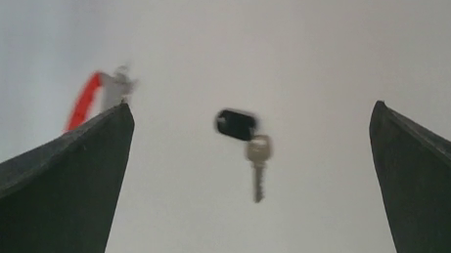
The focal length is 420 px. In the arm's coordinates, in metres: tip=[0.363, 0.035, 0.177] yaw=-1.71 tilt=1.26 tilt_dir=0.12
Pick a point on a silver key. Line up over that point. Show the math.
Silver key: pixel (257, 149)
Spot straight below the gripper: (410, 147)
Gap right in the image ≈ -0.125 m
Gap up in the image ≈ 0.005 m
Image right, in the arm's axes = (cos(yaw), sin(yaw)) = (cos(-1.71), sin(-1.71)) = (-0.139, -0.990)
Image up, in the arm's axes = (-sin(yaw), cos(yaw)) = (0.990, -0.139)
Move = gap right * image right + gap up * image up = -0.125 * (-0.139, -0.990) + 0.005 * (0.990, -0.139) = (0.022, 0.123) m
Target = tip + move = (0.363, 0.035) + (0.022, 0.123) = (0.385, 0.158) m
Distance to move = sqrt(0.022^2 + 0.123^2) = 0.125 m
Lined up already (within 0.02 m)? 0.125 >= 0.02, so no
